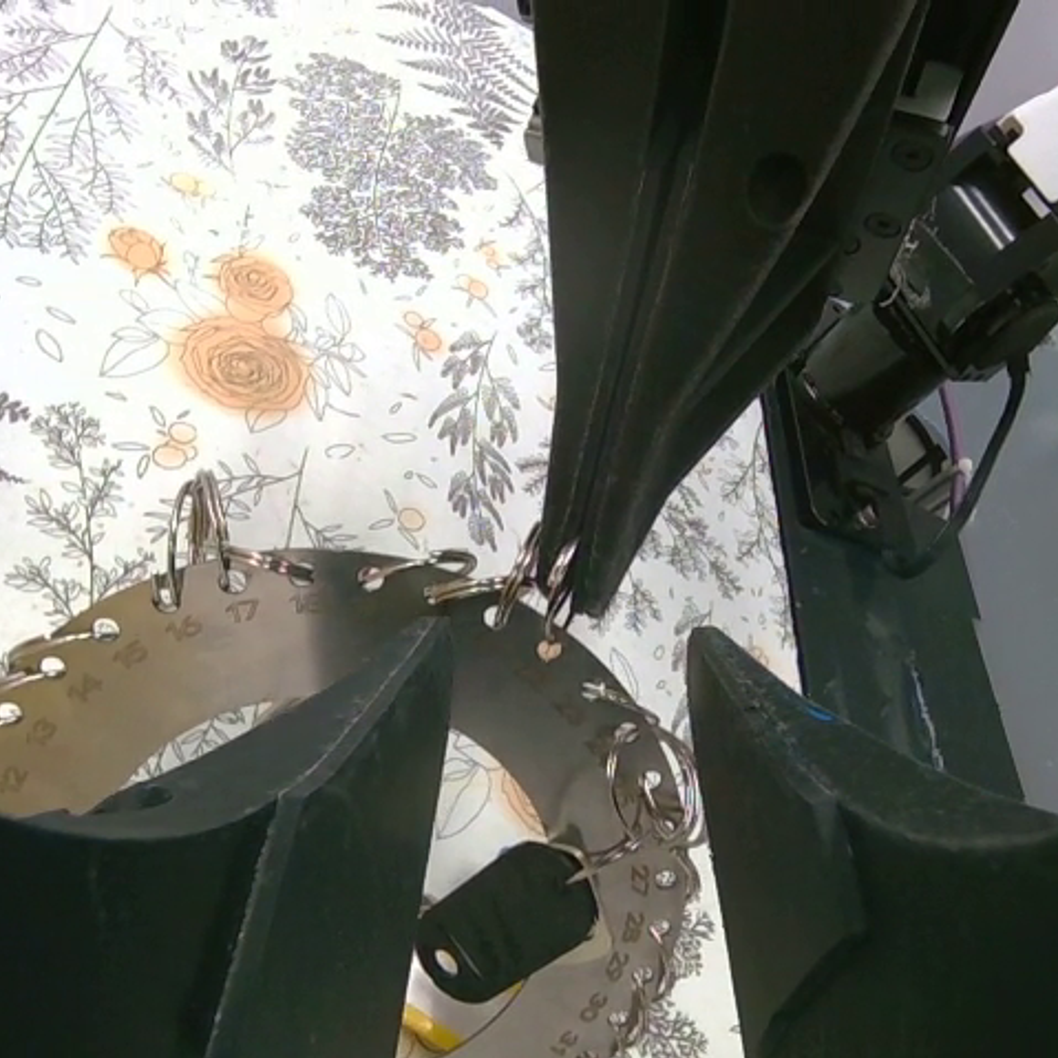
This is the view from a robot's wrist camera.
> check: width of the black-capped key < 30 millimeters?
Yes.
> From the camera, how far is the black-capped key?
Somewhere near 157 millimeters.
> How long is the black-capped key, measured along its longest visible side?
33 millimeters end to end.
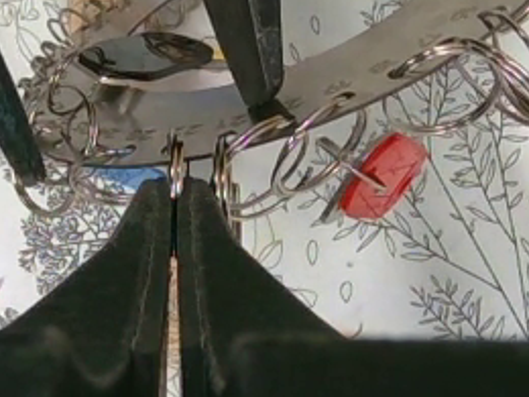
> From the camera, how far is the red key?
Somewhere near 222 millimeters.
> How long is the red key, measured along its longest visible side?
29 millimeters end to end.
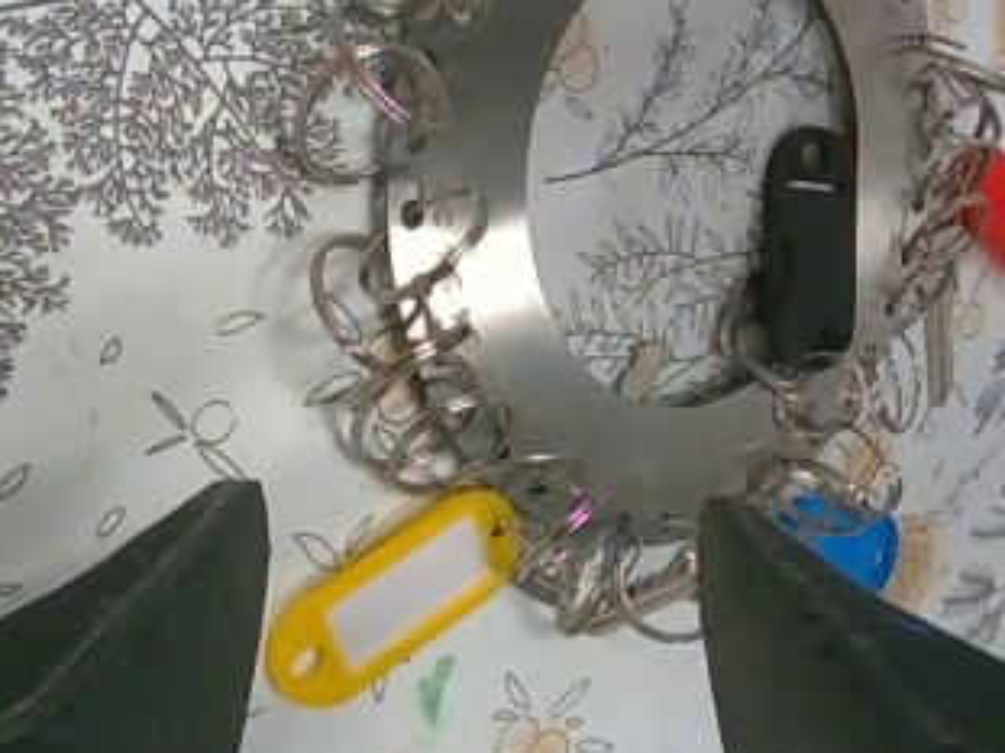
> From the camera, how far is the yellow tag?
Somewhere near 204 millimeters.
> How long is the yellow tag, measured along its longest visible side?
49 millimeters end to end.
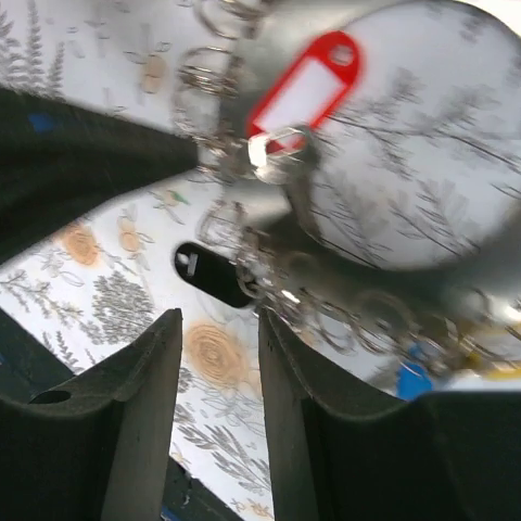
> From the camera, how far is the red-capped key?
Somewhere near 147 millimeters.
